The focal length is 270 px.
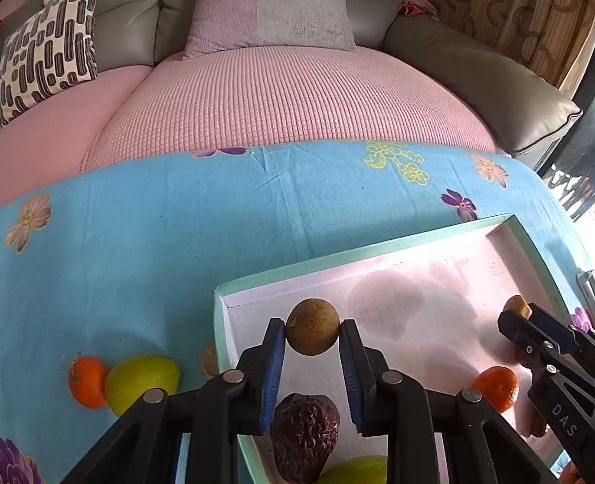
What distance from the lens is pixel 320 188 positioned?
239 mm

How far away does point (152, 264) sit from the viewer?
18.3 cm

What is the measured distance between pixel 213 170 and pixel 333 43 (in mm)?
506

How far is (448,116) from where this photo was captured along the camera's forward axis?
386mm

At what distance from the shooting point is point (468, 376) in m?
0.15

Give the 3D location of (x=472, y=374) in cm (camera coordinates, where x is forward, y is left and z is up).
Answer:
(15.0, -13.1, -9.8)

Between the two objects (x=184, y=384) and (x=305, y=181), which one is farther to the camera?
(x=305, y=181)

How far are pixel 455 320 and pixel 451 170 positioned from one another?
0.657 ft

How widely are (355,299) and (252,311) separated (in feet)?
0.23

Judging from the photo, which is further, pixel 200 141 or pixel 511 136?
pixel 511 136

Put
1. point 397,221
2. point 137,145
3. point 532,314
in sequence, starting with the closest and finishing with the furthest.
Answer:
point 532,314, point 397,221, point 137,145

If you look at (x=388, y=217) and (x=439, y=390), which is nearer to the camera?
(x=439, y=390)

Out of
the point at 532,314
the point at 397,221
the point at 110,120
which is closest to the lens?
the point at 532,314

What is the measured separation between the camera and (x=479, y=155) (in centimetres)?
32.9

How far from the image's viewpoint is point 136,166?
0.24 meters

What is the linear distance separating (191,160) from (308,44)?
469mm

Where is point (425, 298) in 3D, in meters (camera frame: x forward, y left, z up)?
(0.185, -0.098, -0.043)

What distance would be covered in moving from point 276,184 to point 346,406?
7.42 inches

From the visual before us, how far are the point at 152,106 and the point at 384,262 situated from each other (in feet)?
1.28

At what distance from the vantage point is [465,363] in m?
0.15

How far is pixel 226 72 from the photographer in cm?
38.3

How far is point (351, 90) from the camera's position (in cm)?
36.8

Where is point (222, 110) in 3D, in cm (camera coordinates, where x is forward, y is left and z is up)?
(31.5, 10.0, 17.5)
